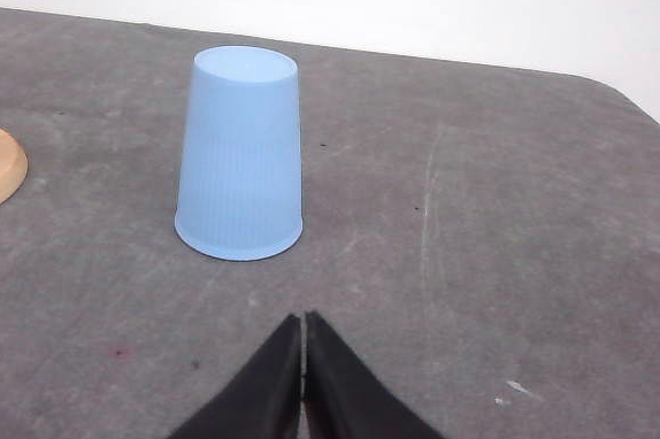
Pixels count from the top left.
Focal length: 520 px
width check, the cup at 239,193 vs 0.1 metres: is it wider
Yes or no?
No.
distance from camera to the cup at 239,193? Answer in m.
About 0.293 metres.
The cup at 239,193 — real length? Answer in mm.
About 125 millimetres.
